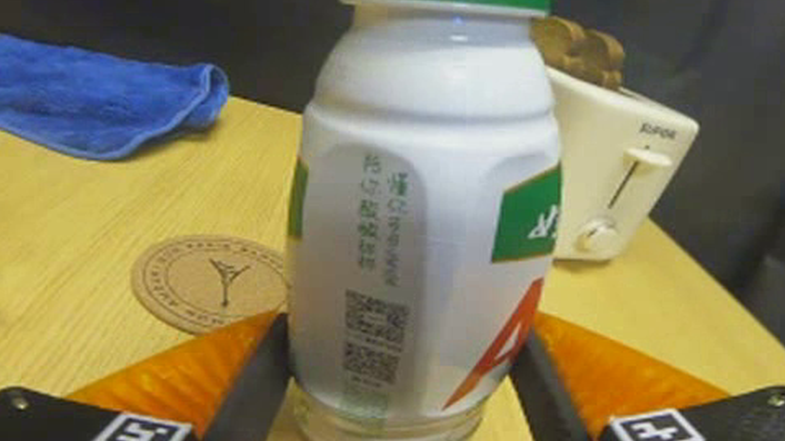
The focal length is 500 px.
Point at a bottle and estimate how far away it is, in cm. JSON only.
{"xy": [422, 193], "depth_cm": 8.9}
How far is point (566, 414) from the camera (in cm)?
8.4
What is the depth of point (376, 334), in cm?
10.3
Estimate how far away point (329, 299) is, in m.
0.106
